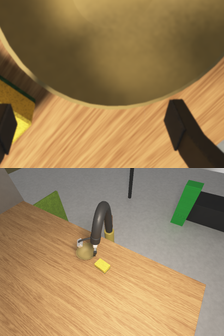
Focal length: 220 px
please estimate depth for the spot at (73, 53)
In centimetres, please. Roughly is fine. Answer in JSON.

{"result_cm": 17}

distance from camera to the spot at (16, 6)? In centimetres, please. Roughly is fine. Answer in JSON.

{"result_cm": 14}

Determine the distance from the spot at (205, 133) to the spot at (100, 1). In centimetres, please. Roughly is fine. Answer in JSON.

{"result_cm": 19}

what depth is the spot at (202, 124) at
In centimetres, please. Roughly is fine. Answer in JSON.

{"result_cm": 26}

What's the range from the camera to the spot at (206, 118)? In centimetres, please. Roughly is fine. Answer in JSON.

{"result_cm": 26}

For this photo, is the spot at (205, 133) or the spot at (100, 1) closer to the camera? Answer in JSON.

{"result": "spot at (100, 1)"}

